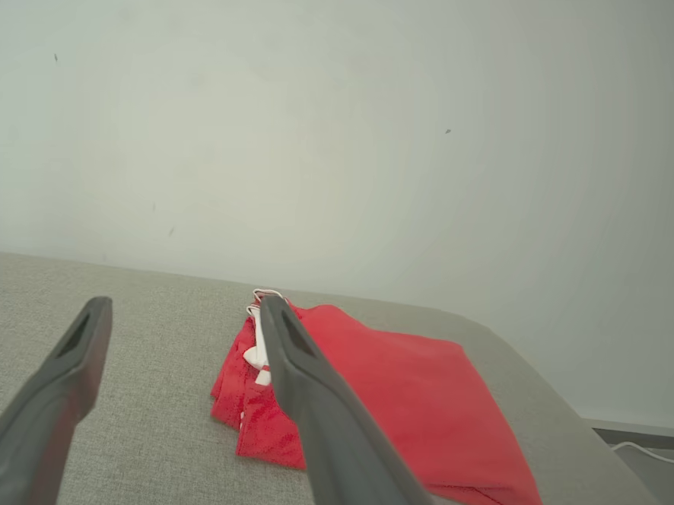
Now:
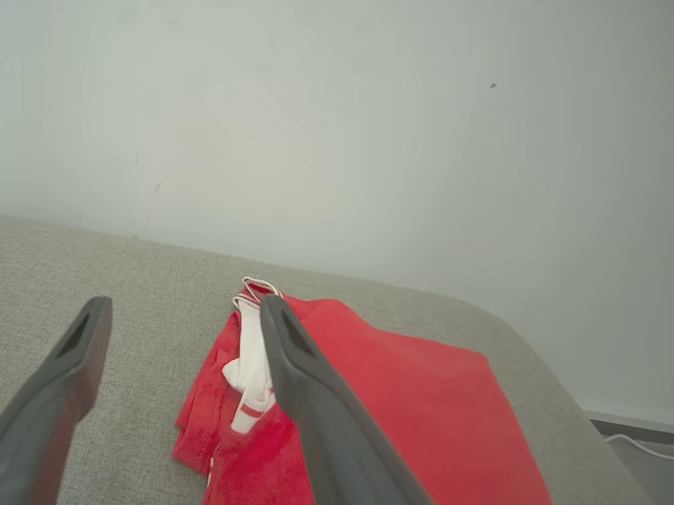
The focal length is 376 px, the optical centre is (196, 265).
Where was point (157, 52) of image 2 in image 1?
[170, 121]
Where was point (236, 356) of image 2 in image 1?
[253, 345]
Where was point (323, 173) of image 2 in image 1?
[314, 211]
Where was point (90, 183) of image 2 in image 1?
[114, 230]
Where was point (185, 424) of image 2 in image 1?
[218, 394]
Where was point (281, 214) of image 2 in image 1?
[281, 248]
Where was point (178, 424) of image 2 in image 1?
[212, 395]
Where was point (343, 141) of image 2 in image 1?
[328, 183]
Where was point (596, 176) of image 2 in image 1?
[550, 199]
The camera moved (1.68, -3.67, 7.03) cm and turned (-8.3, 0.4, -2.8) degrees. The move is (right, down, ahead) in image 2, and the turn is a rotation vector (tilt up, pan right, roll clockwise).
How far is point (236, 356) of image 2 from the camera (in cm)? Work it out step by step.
In image 1: (253, 345)
Lens distortion: small
With the camera's turn undone = (253, 345) rotated by (8.3, -0.4, 2.8) degrees = (247, 292)
Parallax in y = 292 - 356 = -64 px
Pixels from centre = 292 - 265 = 27 px
Depth = (focal length * move down - pixels from centre * move ahead) / parallax = (376 * (-3.67) - 27 * 7.03) / (-64) = (-1379.92 - 189.81) / (-64) = -1569.73 / (-64) = 24.5 cm
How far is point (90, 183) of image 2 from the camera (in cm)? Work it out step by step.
In image 1: (114, 230)
Lens distortion: small
With the camera's turn undone = (114, 230) rotated by (8.3, -0.4, 2.8) degrees = (112, 170)
Parallax in x = 112 - 90 = 22 px
Pixels from centre = 112 - 196 = -84 px
Depth = (focal length * move right - pixels from centre * move ahead) / parallax = (376 * 1.68 - (-84) * 7.03) / 22 = (631.68 - (-590.52)) / 22 = 1222.2 / 22 = 55.6 cm
